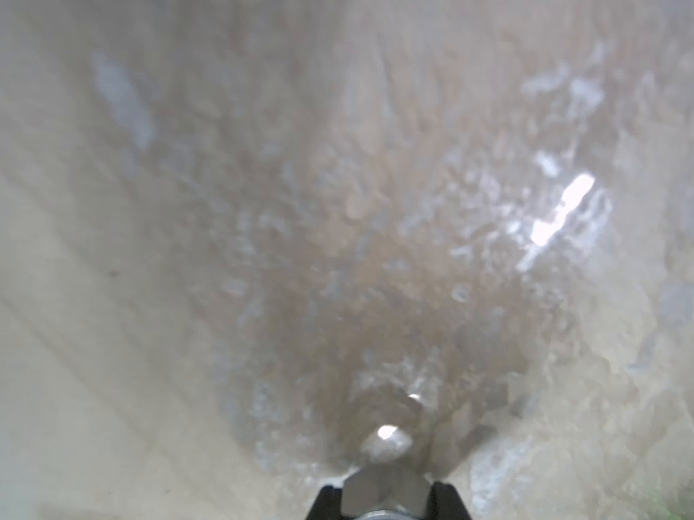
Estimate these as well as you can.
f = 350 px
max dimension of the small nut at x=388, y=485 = 22 millimeters
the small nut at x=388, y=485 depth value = 90 millimeters
